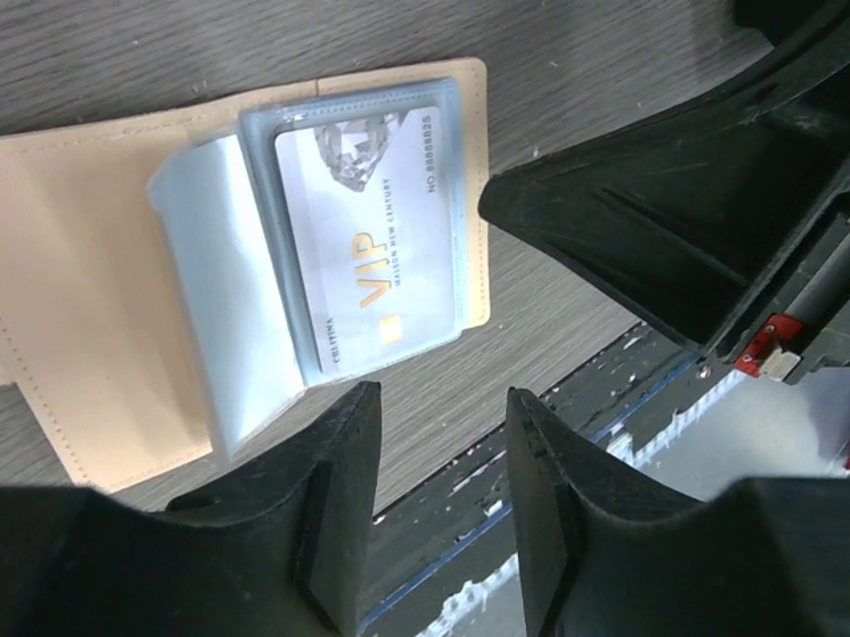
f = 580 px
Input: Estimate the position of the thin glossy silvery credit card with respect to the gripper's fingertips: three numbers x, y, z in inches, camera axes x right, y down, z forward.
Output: [-0.9, -2.3, 1.2]
